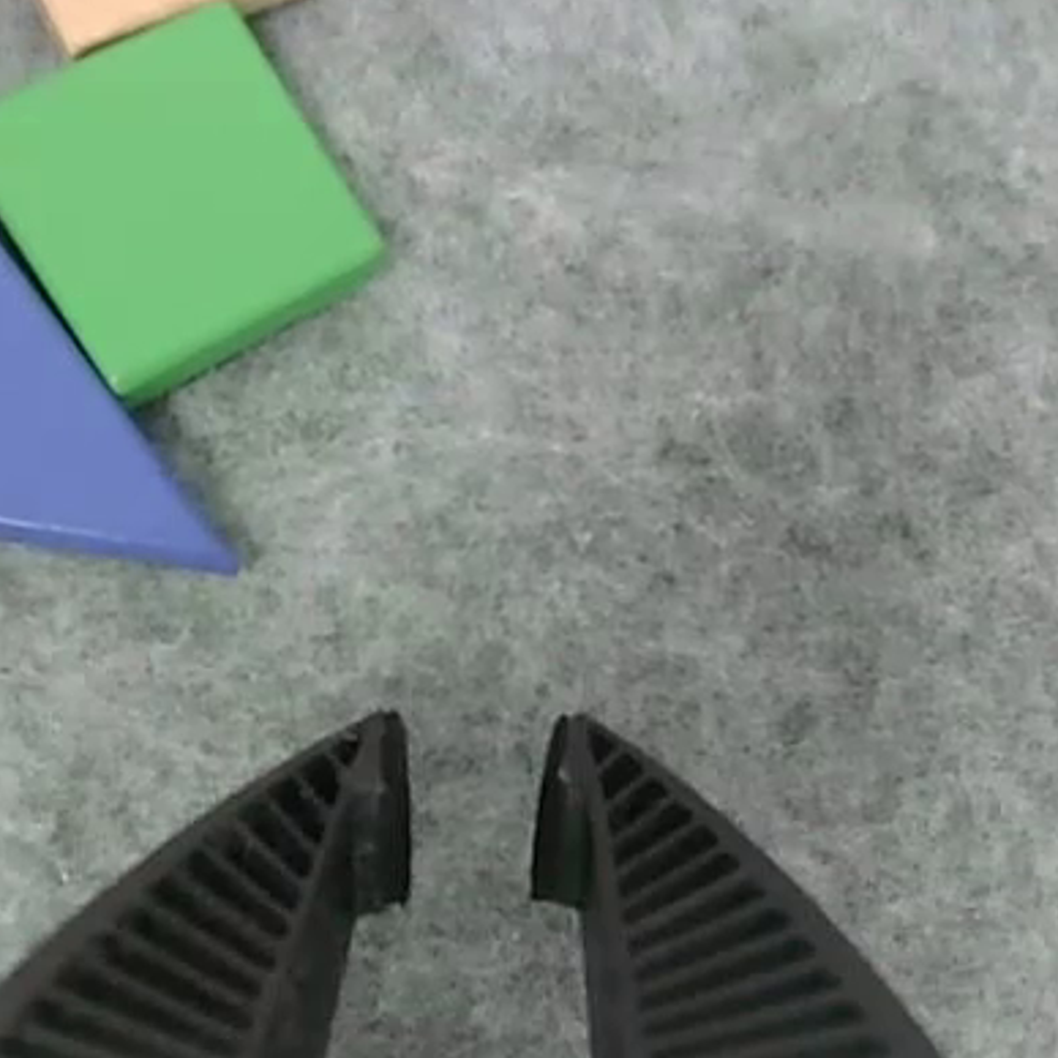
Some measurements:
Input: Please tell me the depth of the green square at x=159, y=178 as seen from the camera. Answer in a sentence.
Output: I'd estimate 13.8 centimeters.
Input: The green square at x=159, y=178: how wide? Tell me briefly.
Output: About 3.5 centimeters across.
